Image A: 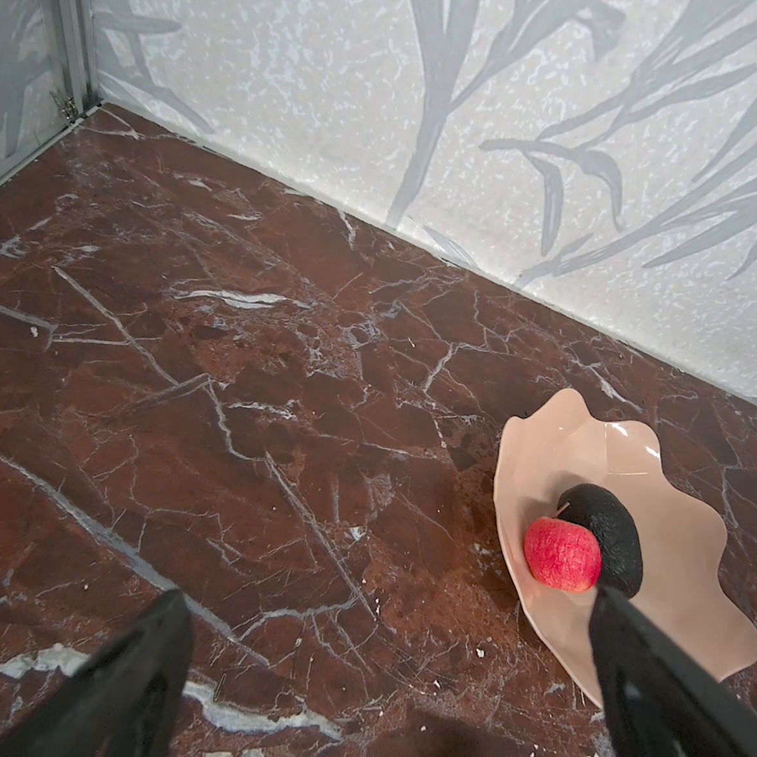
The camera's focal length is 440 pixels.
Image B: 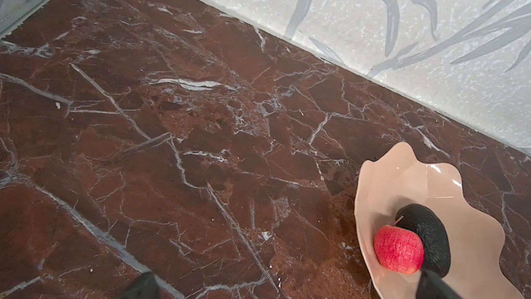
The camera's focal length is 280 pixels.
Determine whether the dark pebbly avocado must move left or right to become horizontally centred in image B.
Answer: left
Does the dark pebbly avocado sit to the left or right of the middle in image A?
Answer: right
